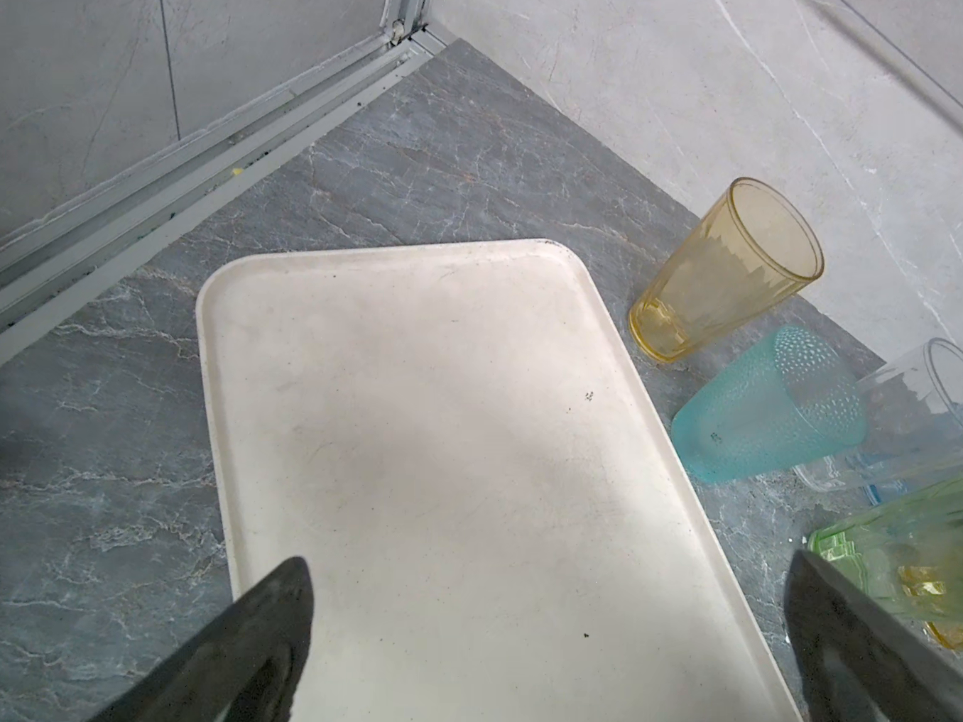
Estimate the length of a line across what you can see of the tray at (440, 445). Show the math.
Real size ≈ 28.8 cm
Edges: (224, 525), (696, 498)
Size in pixels = √((696 − 224)² + (525 − 498)²) = 473 px
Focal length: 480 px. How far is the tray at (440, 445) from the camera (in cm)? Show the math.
Depth = focal length × real size / size in pixels = 480 × 28.8 / 473 = 29.2 cm
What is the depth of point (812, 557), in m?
0.090
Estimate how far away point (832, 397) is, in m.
0.303
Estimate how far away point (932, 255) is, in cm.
52.7
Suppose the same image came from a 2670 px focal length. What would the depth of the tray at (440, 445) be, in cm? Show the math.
Depth = focal length × real size / size in pixels = 2670 × 28.8 / 473 = 162.6 cm
